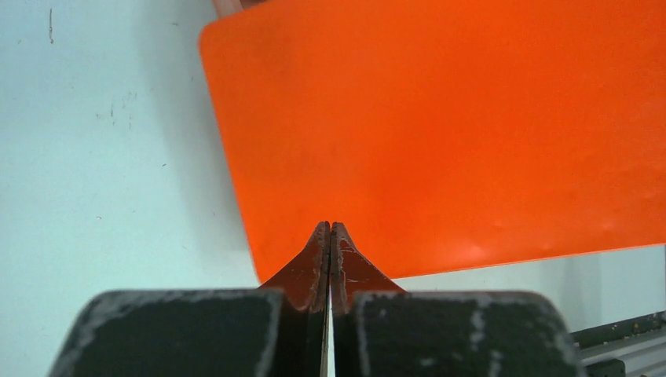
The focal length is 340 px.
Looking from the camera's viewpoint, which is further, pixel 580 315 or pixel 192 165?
pixel 580 315

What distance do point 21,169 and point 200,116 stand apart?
5.04 inches

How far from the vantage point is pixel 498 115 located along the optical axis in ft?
0.688

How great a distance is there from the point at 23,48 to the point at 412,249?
1.025ft

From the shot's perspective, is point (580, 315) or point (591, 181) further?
point (580, 315)

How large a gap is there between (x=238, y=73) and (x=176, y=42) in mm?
85

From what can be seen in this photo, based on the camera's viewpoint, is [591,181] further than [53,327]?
No

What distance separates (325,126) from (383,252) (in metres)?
0.099

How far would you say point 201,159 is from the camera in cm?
28.5

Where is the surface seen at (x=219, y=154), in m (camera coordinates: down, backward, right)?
(-0.031, -0.291, -0.100)

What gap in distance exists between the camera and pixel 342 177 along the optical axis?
0.240 metres

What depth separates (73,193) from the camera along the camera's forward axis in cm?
24.9

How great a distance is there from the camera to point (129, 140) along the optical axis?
0.264 m

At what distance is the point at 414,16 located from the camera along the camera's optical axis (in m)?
0.209

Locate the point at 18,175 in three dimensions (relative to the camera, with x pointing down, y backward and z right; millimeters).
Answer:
(-10, -237, -224)

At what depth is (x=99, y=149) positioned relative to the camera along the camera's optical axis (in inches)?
10.08

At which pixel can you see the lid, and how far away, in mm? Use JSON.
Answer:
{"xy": [455, 126], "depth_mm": 217}

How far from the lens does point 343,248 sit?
0.359ft
